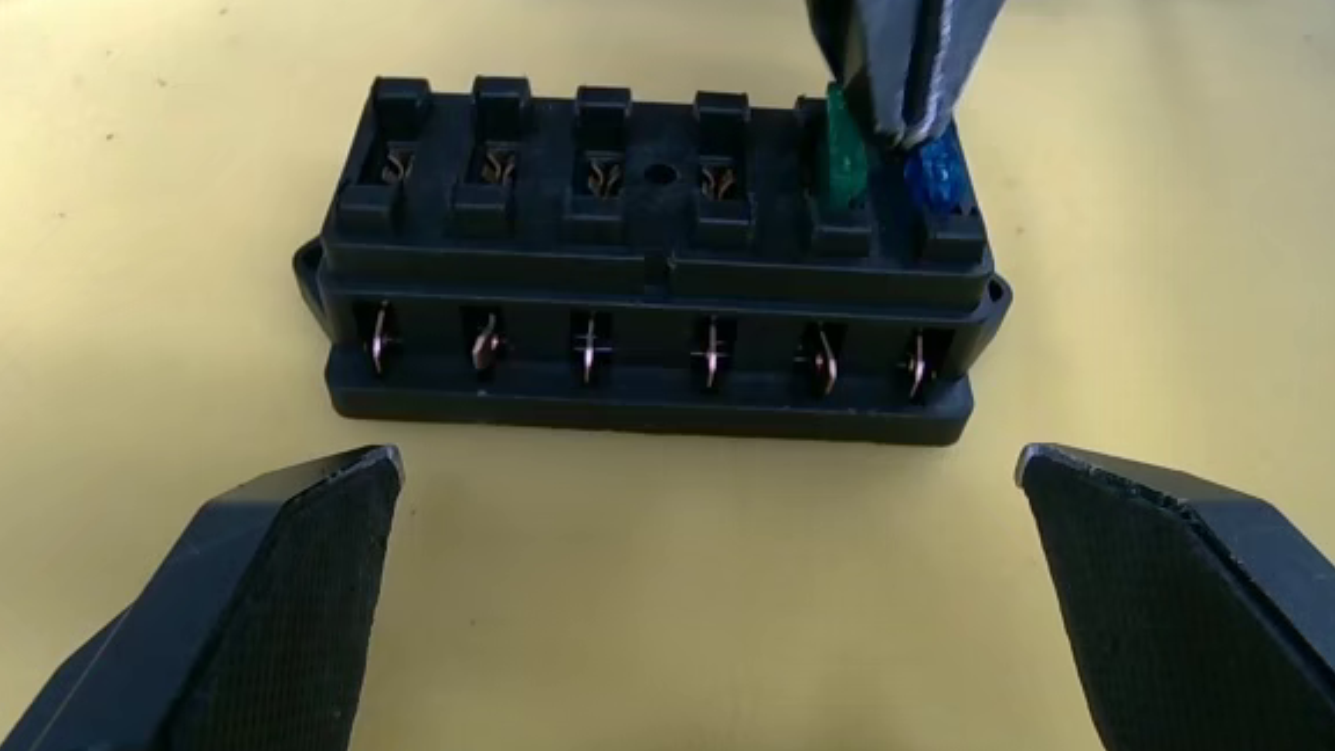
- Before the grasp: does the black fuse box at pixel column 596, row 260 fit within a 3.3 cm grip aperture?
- No.
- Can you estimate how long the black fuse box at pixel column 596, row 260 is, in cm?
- ~9.1 cm.
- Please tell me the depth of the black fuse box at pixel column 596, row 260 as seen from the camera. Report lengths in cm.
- ~12.1 cm.
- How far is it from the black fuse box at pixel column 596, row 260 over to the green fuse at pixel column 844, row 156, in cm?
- ~3.6 cm.
